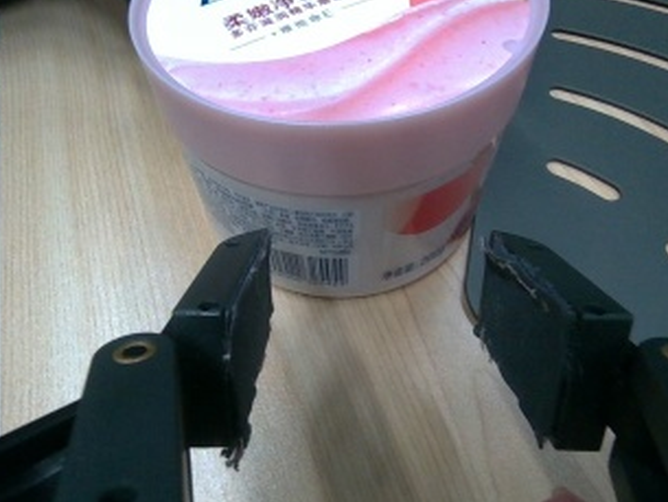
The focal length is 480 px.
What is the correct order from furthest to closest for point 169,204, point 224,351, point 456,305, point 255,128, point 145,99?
point 145,99 → point 169,204 → point 456,305 → point 255,128 → point 224,351

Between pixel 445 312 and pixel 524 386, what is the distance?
56mm

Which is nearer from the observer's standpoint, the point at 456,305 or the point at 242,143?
the point at 242,143

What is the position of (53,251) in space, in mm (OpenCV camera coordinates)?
(-95, 0, 159)

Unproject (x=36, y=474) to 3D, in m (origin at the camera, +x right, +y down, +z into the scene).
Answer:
(-0.040, 0.030, 0.063)

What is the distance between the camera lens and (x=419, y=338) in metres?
0.137

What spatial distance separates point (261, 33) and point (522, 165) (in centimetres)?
10.7

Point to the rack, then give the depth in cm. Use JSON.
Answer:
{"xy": [655, 183], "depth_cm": 16.4}

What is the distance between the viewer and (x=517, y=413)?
125 millimetres

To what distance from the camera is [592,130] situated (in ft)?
0.585

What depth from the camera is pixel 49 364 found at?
0.450ft

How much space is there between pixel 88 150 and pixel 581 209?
18.2 cm

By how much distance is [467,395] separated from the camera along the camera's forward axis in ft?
0.419

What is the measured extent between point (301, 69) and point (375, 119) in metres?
0.021

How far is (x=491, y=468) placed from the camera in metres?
0.118

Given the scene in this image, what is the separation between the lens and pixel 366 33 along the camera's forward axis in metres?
0.103

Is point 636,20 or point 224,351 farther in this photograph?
point 636,20

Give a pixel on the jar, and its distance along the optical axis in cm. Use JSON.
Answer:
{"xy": [338, 117], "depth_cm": 9.0}

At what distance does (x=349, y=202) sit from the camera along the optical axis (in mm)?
107
